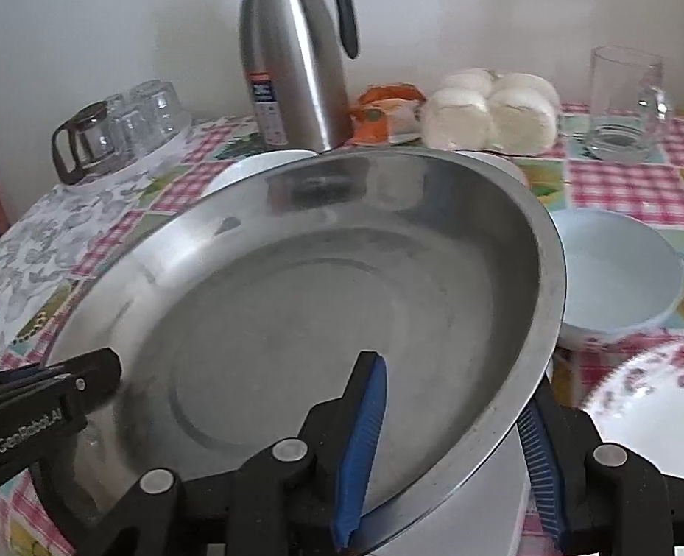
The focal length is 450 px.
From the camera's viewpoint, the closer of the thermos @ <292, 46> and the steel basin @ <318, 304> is the steel basin.
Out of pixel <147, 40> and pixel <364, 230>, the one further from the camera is pixel <147, 40>.
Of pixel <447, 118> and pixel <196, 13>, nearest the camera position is pixel <447, 118>.
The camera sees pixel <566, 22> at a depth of 50.3 cm.
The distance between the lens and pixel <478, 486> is 20.0 cm.
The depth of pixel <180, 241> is 25.0 cm.
